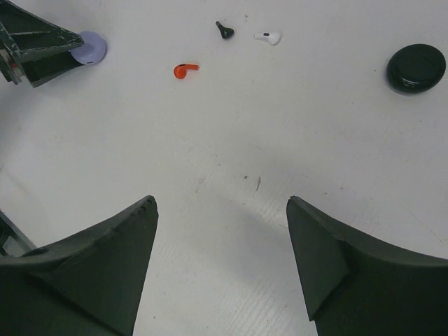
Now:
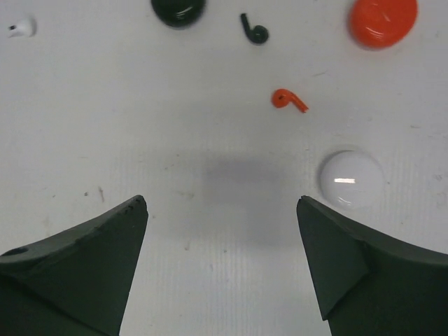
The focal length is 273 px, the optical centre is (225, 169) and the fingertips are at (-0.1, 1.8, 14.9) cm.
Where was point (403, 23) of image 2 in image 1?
out of view
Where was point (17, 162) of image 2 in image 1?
[206, 126]
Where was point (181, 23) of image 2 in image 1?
[405, 89]
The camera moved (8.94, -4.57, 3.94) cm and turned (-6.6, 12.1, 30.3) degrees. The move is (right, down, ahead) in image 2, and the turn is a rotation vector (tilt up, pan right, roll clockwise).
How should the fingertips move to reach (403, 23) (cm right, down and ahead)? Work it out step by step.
Same point in image 1: out of view, so can't triangulate
Depth by eye: about 20.7 cm
Right of the camera: about 13.7 cm
Down from the camera: about -11.2 cm
Offset = (right, down, depth) - fingertips = (13.7, -11.2, 20.7) - (-0.1, 1.8, 14.9) = (13.8, -13.0, 5.8) cm
Between the fingers? no
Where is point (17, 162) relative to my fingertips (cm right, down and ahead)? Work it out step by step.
Same point in image 1: (206, 126)
Lens distortion: small
Without the rotation = (206, 126) rotated by (6.6, -12.1, -30.3) degrees = (118, 124)
Parallax in x = 118 - 17 = 101 px
Pixels from centre = 118 - 225 = -107 px
Depth = (focal length * move right - pixels from centre * move ahead) / parallax = (273 * 8.94 - (-107) * 3.94) / 101 = (2440.62 - (-421.58)) / 101 = 2862.2 / 101 = 28.3 cm
Right of the camera: about -21.8 cm
Down from the camera: about -0.7 cm
Offset = (right, down, depth) - fingertips = (-21.8, -0.7, 28.3) - (-0.1, 1.8, 14.9) = (-21.7, -2.5, 13.4) cm
Between the fingers? no
